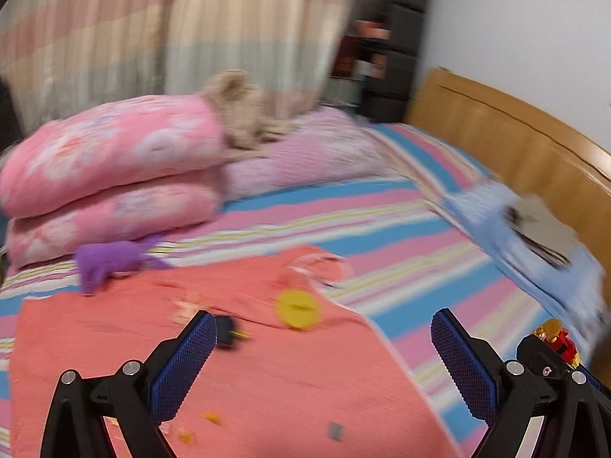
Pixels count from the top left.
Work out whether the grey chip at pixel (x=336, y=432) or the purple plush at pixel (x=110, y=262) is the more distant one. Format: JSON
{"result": "purple plush"}
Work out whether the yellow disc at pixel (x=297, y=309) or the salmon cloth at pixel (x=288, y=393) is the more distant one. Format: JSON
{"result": "yellow disc"}
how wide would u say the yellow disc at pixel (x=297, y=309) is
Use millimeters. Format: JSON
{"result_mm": 88}
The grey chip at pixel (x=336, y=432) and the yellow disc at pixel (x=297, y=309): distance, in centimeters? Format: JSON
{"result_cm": 22.2}
